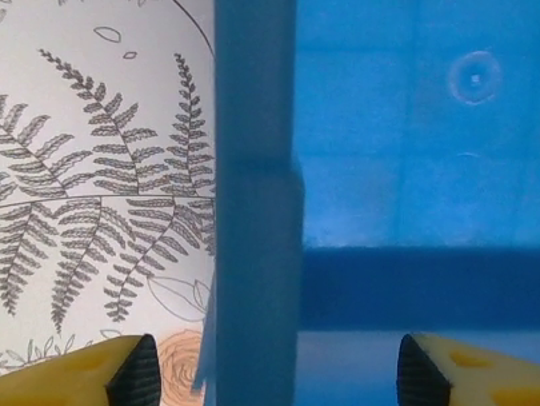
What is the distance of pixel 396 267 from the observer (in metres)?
0.19

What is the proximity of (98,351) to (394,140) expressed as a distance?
0.12 metres

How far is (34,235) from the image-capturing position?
0.18m

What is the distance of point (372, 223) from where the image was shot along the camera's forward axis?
181 millimetres

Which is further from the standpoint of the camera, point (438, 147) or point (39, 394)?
point (438, 147)

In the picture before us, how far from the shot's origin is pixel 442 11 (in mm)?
157

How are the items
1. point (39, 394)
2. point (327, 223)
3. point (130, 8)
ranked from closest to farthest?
point (39, 394)
point (130, 8)
point (327, 223)

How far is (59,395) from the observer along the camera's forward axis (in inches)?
2.82

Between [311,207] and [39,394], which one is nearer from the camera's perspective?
[39,394]

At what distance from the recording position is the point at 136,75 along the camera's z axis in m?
0.17

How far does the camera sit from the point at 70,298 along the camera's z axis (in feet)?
0.63

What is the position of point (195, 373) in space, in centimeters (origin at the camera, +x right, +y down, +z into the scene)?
(-2.9, 6.5, 20.4)

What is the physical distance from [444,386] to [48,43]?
0.15 metres

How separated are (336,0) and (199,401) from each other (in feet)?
0.52

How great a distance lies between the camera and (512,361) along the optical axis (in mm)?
79

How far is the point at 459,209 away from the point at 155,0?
0.402ft

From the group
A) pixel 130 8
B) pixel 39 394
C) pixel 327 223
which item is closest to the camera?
pixel 39 394

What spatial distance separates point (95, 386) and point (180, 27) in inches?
4.72

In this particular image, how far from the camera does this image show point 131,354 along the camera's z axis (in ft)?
0.27

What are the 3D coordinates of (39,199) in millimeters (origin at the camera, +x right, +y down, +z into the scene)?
(-80, -1, 180)

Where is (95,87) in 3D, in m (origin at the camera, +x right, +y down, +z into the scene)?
(-0.057, -0.038, 0.167)

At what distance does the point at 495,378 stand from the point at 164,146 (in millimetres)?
128

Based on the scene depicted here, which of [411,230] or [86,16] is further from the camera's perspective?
[411,230]
